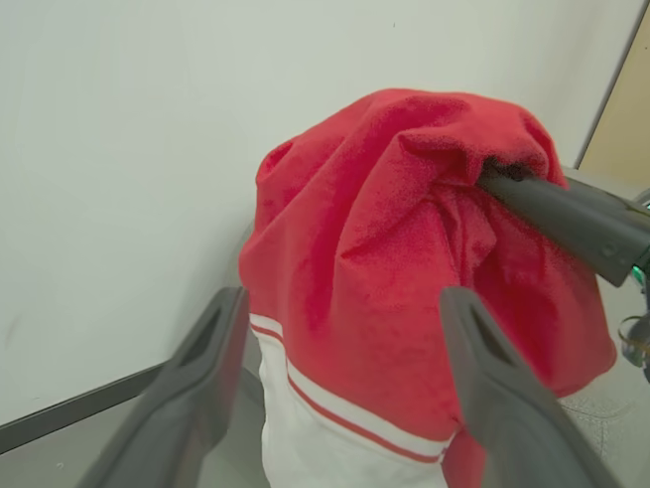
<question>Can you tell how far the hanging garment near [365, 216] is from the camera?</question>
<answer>17.9 centimetres</answer>
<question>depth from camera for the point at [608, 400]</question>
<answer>45.0 centimetres</answer>
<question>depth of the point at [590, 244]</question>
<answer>17.8 centimetres</answer>
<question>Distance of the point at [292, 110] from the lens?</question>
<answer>70.9 centimetres</answer>
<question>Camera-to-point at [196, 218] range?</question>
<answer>68.6 centimetres</answer>
